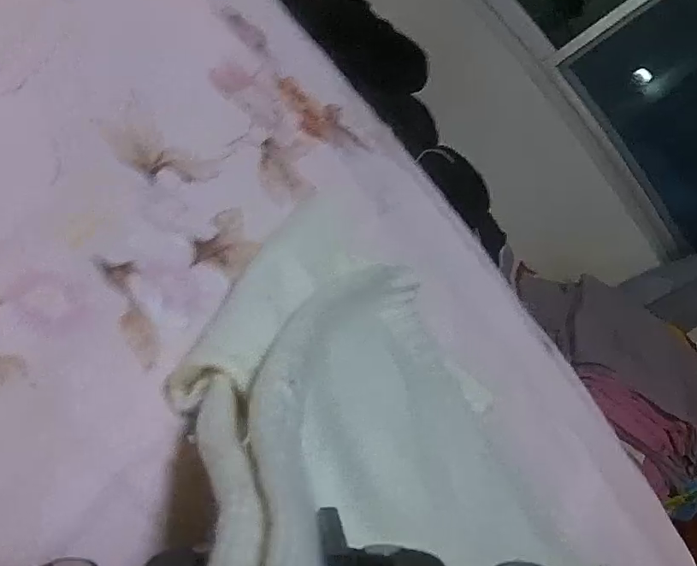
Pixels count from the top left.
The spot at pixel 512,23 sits 1.76 m from the camera.
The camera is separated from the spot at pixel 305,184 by 0.31 m.
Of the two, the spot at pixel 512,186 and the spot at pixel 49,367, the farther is the spot at pixel 512,186.
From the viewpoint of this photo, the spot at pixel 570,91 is 1.80 m away.
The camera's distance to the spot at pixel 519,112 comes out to 1.83 m.
